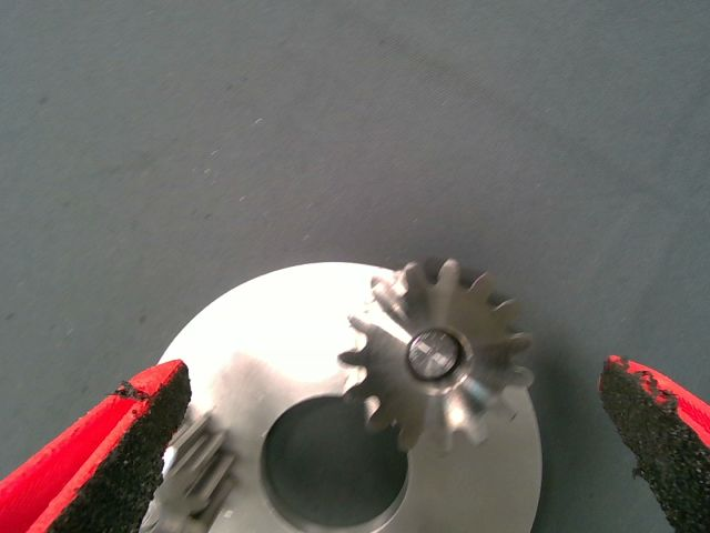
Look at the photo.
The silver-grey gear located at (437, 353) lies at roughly 10.7 cm from the camera.
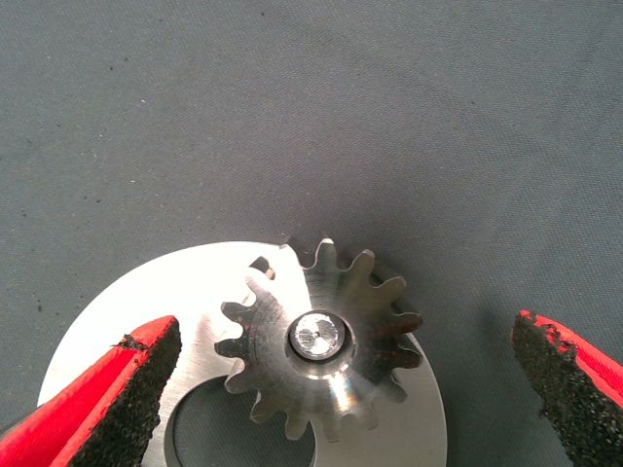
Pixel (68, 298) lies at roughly 12.7 cm from the camera.
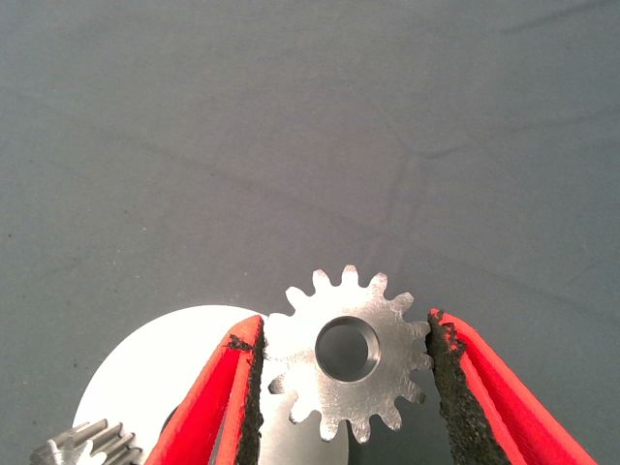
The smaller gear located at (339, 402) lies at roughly 8.4 cm from the camera.
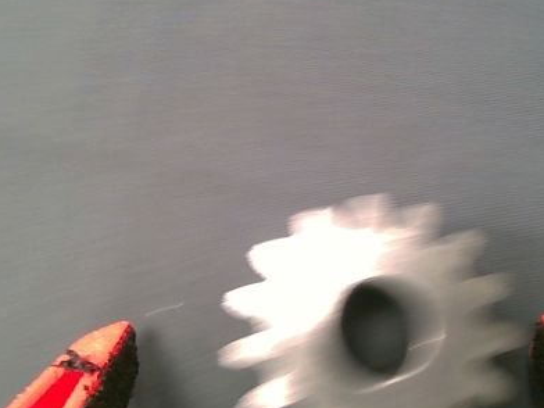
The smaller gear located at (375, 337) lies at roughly 9.8 cm from the camera.
